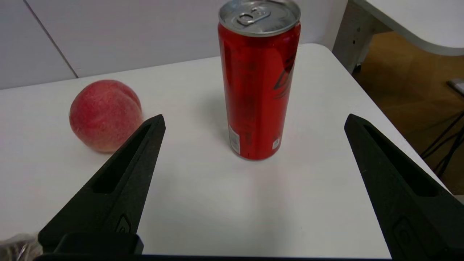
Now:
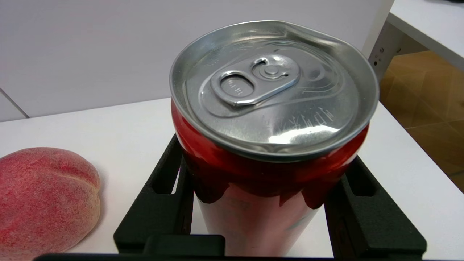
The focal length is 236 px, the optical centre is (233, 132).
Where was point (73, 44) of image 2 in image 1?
[116, 19]
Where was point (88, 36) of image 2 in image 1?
[126, 13]
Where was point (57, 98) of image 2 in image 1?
[100, 61]
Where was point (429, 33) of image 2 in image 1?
[390, 13]
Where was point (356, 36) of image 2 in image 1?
[321, 13]
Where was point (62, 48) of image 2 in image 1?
[108, 22]
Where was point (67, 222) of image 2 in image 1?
[129, 123]
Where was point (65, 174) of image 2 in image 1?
[127, 94]
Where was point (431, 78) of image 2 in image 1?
[417, 61]
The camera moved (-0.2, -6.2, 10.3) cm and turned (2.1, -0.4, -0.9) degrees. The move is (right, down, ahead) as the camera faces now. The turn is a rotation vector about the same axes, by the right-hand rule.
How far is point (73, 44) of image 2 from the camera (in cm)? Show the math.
In image 1: (116, 19)
Lens distortion: small
Without the rotation = (116, 19) rotated by (-2.1, 0.4, 0.9) degrees = (122, 28)
Parallax in x = 122 − 73 = 49 px
Pixels from centre = 122 − 233 = -111 px
Depth = (focal length × move right − pixels from centre × move ahead) ÷ parallax = (236 × (-0.2) − (-111) × 10.3) ÷ 49 = (-47.2 − (-1143.3)) ÷ 49 = 1096.1 ÷ 49 = 22.4 cm
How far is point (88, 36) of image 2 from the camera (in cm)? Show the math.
In image 1: (126, 13)
Lens distortion: small
Without the rotation = (126, 13) rotated by (-2.1, 0.4, 0.9) degrees = (132, 22)
Parallax in x = 132 − 88 = 44 px
Pixels from centre = 132 − 233 = -101 px
Depth = (focal length × move right − pixels from centre × move ahead) ÷ parallax = (236 × (-0.2) − (-101) × 10.3) ÷ 44 = (-47.2 − (-1040.3)) ÷ 44 = 993.1 ÷ 44 = 22.6 cm
